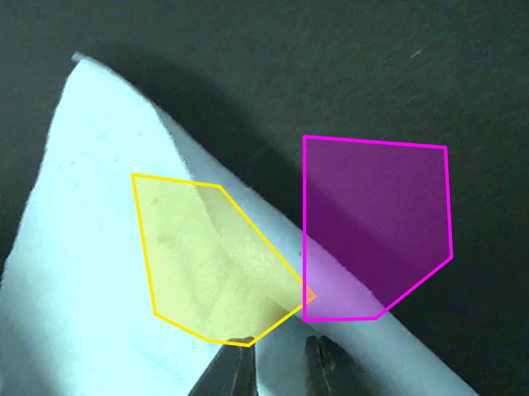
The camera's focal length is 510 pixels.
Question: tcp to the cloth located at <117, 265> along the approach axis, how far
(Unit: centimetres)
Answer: roughly 2.3 centimetres

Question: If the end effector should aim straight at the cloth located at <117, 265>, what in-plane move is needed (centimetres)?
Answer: 3.7 centimetres to the left, 0.6 centimetres up

